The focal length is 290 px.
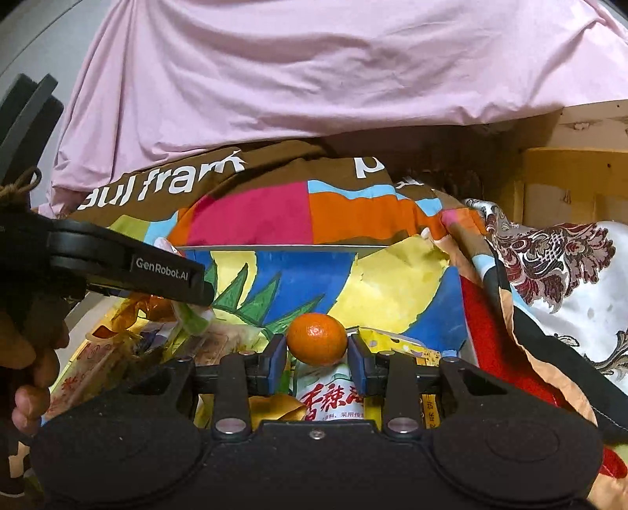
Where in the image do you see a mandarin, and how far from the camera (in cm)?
[317,339], 12.9 cm

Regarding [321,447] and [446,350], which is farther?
[446,350]

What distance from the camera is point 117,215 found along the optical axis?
358 mm

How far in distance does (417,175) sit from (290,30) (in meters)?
0.343

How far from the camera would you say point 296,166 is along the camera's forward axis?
376mm

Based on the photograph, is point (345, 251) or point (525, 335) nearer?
point (525, 335)

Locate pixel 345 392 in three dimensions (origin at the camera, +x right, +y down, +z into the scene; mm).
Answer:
(14, 60, 136)

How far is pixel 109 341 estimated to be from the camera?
18.3cm

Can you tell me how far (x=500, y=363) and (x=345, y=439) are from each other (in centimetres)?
14.1

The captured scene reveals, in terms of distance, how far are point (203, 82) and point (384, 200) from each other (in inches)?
18.10

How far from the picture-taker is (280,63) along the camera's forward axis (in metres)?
0.408

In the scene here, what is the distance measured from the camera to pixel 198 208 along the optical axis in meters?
0.334

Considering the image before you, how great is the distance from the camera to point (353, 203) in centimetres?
31.6

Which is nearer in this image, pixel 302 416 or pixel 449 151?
pixel 302 416

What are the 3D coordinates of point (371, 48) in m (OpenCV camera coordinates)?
(0.078, -0.322, 0.332)

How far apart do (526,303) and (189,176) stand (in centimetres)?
43.3

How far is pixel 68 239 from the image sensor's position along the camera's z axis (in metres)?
0.064

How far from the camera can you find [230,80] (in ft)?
1.500
